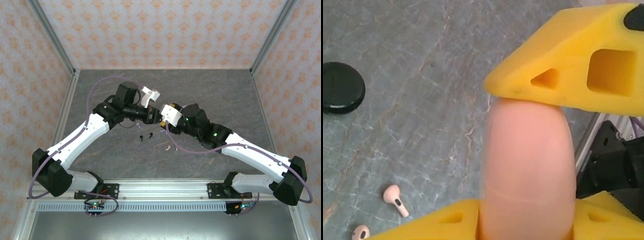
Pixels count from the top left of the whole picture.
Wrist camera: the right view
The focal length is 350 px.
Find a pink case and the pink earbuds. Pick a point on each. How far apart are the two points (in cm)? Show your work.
Pink case: pixel (526, 167), depth ≈ 7.0 cm
Pink earbuds: pixel (395, 199), depth ≈ 31.9 cm
Offset across the image ≈ 14.3 cm
Depth offset = 31.9 - 7.0 = 24.9 cm
Straight-line distance = sqrt(offset across the image^2 + depth offset^2) = sqrt(14.3^2 + 24.9^2) = 28.7 cm
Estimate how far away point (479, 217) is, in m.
0.075
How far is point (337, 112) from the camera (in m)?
0.305
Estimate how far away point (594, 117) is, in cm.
57.6
